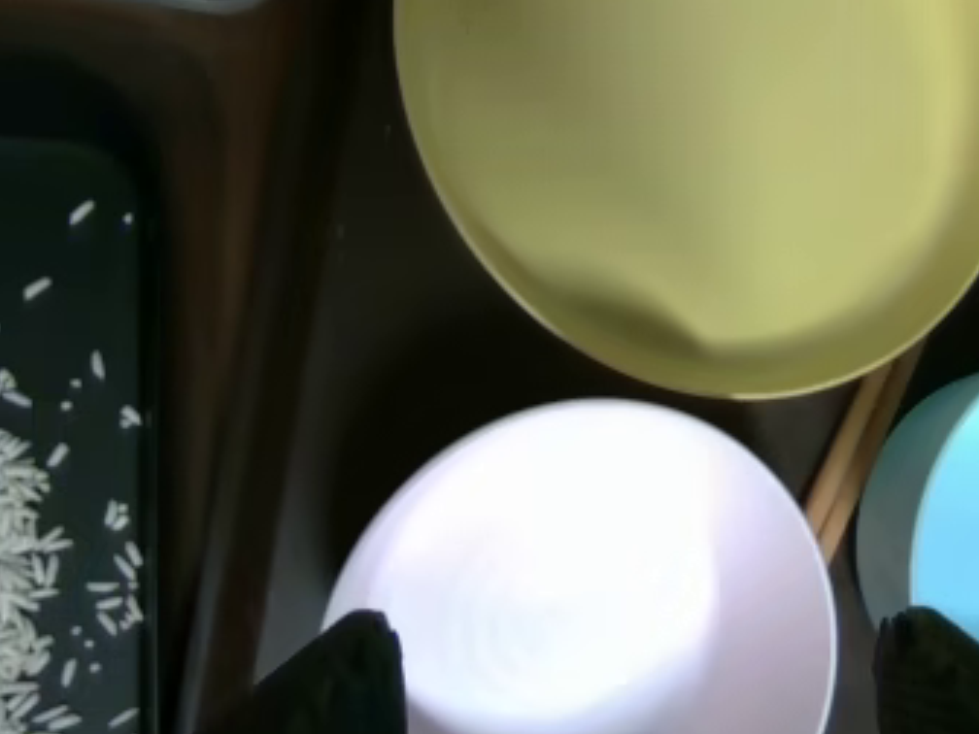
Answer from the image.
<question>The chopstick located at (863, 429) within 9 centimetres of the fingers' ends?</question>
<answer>No.</answer>
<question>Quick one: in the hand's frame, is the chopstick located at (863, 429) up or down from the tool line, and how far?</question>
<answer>Down by 8.1 centimetres.</answer>
